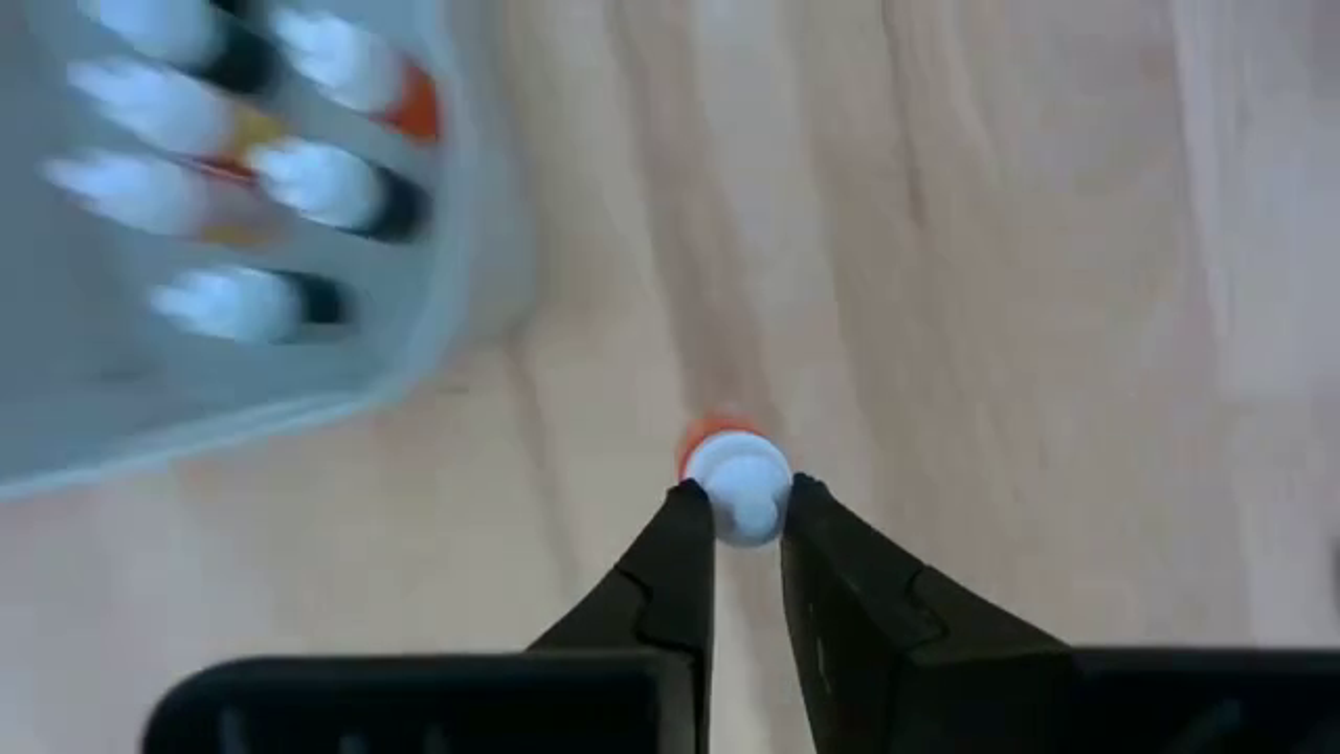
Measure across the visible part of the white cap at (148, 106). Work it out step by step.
Actual size ≈ 1.7 cm
Edges: (138, 136), (162, 67)
Size in pixels = √((162 - 138)² + (136 - 67)²) = 73 px
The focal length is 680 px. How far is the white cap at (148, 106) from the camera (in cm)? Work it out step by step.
Depth = focal length · actual size / size in pixels = 680 · 1.7 / 73 = 15.8 cm
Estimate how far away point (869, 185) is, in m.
0.181
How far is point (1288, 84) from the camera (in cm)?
17.1
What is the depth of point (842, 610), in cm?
7.4
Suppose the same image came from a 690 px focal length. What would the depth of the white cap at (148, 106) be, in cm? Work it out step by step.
Depth = focal length · actual size / size in pixels = 690 · 1.7 / 73 = 16.1 cm
